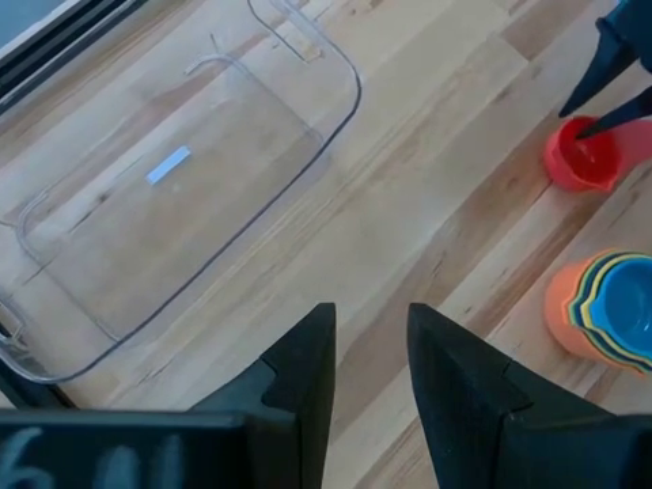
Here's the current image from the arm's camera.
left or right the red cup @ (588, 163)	right
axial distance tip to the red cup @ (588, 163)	28.3 cm
